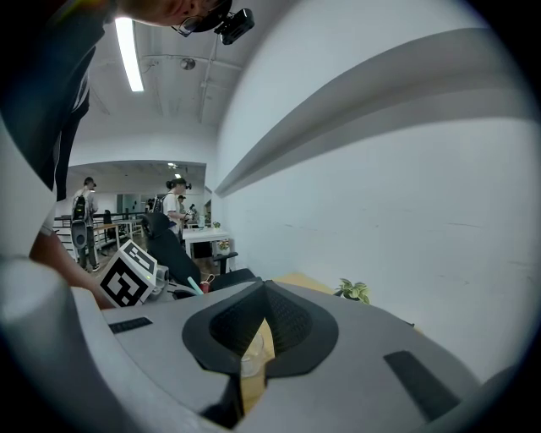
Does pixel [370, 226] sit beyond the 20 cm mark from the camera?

yes

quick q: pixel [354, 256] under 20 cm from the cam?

no

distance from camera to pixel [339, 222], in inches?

Relative to the camera, pixel [339, 222] sits at a depth of 18.2 in.

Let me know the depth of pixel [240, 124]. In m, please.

The distance between the lens and pixel [240, 124] is 1.015 m.

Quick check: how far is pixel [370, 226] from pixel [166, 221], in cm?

The distance of pixel [370, 226] from pixel [166, 221] is about 117.9 cm.

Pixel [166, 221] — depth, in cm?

The depth of pixel [166, 221] is 79.8 cm.

